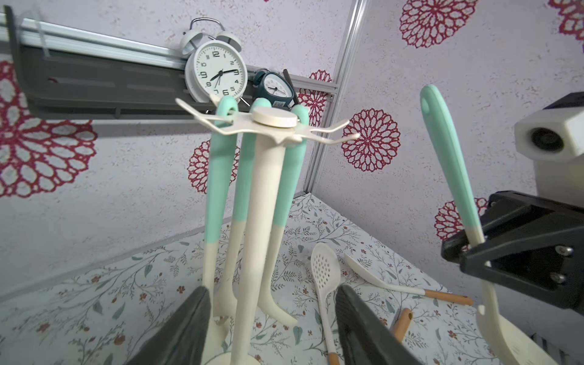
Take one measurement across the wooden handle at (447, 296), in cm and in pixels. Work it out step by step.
Actual span ≈ 13.0 cm
Endpoints: (425, 292), (473, 302)
Span in the image = √((473 − 425)² + (302 − 292)²) = 49 px
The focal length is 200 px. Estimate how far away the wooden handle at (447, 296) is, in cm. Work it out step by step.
Depth = focal length × actual span ÷ span in the image = 200 × 13.0 ÷ 49 = 53.1 cm
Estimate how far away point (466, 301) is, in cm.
54.3
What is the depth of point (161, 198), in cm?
51.1
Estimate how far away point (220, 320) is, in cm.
8.3
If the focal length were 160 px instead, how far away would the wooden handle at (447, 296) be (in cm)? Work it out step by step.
Depth = focal length × actual span ÷ span in the image = 160 × 13.0 ÷ 49 = 42.4 cm
